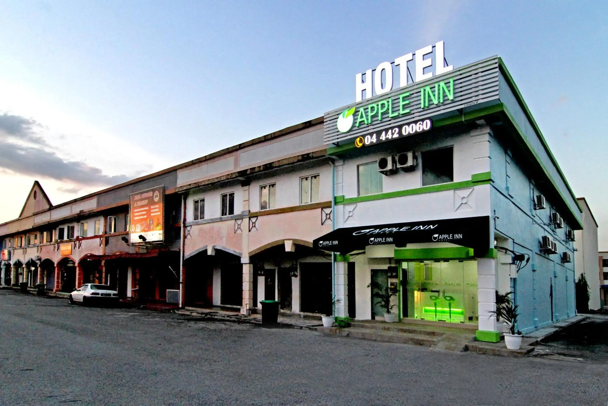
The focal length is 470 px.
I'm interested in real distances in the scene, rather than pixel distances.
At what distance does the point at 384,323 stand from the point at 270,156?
30.5 ft

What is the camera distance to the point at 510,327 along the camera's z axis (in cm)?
1363

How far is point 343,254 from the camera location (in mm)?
18109

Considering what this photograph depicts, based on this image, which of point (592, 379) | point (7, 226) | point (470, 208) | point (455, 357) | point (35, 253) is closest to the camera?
point (592, 379)

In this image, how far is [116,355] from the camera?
1143 cm

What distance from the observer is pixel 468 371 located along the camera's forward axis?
10320 millimetres

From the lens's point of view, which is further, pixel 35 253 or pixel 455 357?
pixel 35 253

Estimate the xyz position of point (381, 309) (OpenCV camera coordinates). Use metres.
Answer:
(3.11, 4.23, 18.58)

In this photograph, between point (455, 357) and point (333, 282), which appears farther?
point (333, 282)

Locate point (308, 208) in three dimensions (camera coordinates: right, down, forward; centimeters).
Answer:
(19, 24, 1984)

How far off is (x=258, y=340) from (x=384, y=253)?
6.38 m

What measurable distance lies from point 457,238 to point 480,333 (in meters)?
2.91

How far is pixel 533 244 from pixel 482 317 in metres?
7.52

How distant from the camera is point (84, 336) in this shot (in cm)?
1455

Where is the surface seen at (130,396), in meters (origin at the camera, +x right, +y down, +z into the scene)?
(-2.87, 3.20, 7.70)

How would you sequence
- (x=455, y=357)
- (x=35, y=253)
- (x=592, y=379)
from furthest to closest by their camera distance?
1. (x=35, y=253)
2. (x=455, y=357)
3. (x=592, y=379)

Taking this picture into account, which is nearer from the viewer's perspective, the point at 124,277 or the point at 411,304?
the point at 411,304

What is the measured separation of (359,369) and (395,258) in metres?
7.56

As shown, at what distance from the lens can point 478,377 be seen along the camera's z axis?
9781 mm

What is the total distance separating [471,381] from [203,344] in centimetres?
749

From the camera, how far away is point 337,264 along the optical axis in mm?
18578

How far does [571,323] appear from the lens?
24.1 m

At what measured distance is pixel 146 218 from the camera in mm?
29500
